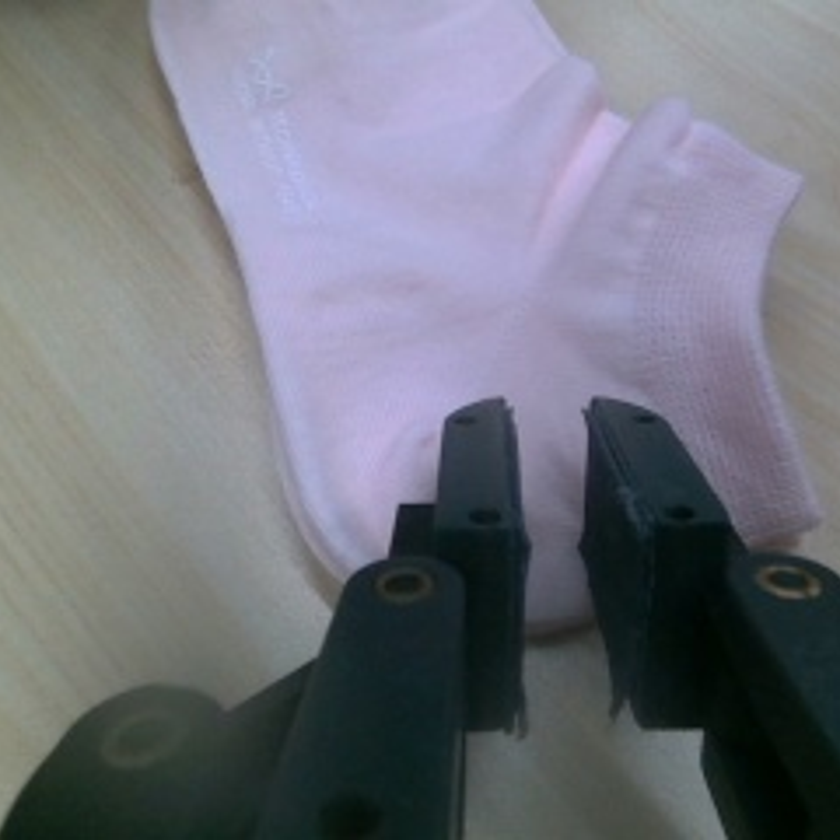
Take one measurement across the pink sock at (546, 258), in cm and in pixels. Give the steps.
Real span ~ 9.4 cm
Edge pixels: (265, 341), (796, 185)
Apparent span = sqrt((796 - 265)**2 + (341 - 185)**2) = 553 px
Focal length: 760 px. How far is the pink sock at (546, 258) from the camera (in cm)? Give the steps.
Distance = focal length * real span / apparent span = 760 * 9.4 / 553 = 12.9 cm
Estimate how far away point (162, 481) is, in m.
0.118
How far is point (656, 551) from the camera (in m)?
0.073
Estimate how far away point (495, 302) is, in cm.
12.3
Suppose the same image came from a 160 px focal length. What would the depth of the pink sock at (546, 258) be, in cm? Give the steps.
Distance = focal length * real span / apparent span = 160 * 9.4 / 553 = 2.7 cm
